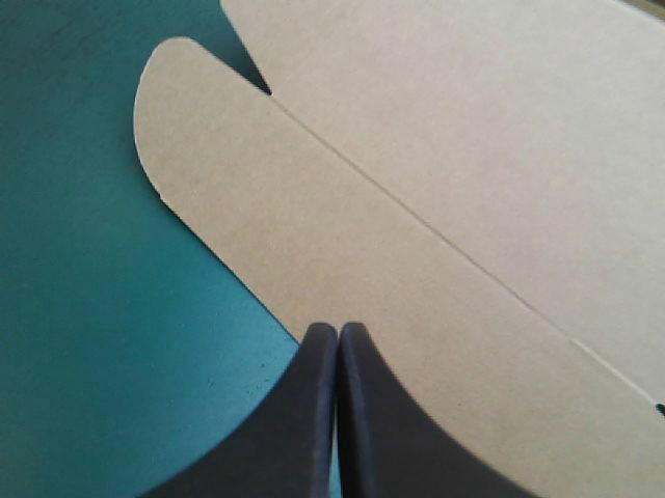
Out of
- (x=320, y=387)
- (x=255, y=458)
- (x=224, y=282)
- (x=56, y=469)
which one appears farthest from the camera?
(x=224, y=282)

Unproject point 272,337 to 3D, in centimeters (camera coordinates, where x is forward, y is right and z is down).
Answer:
(28.4, -3.2, 6.3)

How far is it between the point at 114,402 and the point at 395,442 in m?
0.233

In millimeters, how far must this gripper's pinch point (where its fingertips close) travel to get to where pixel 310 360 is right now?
26

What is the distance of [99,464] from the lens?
248 millimetres

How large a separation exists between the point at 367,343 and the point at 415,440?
1.26 inches

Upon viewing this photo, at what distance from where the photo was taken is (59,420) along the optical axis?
258 mm

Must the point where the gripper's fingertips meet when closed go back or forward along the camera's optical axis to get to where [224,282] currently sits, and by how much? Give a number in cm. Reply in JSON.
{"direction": "forward", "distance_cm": 17.8}

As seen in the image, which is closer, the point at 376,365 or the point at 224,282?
the point at 376,365

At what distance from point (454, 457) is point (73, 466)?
242 millimetres

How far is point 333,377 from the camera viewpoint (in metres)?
0.096

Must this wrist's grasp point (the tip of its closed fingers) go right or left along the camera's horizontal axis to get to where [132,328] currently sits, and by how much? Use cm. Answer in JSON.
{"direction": "left", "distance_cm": 11.1}

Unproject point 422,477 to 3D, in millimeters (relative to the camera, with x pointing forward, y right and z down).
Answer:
(63, 11, 31)

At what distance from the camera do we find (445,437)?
7.6cm

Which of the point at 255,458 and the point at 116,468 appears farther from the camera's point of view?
the point at 116,468

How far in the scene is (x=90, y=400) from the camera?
264 mm

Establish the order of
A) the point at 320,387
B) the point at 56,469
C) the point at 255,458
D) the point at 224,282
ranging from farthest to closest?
the point at 224,282
the point at 56,469
the point at 320,387
the point at 255,458

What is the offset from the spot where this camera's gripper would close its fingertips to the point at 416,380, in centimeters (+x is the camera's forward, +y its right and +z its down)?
(14.8, 4.3, 5.0)

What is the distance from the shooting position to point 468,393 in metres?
0.268

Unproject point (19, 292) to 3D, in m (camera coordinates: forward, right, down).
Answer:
(0.293, -0.176, 0.038)

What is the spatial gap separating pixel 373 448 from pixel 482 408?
0.216 m

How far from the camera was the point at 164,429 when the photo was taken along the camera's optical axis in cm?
25.8

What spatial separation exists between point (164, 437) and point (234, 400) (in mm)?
37

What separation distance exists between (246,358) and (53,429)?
9.8 centimetres

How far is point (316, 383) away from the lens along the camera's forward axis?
0.090m

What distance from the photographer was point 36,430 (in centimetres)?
25.5
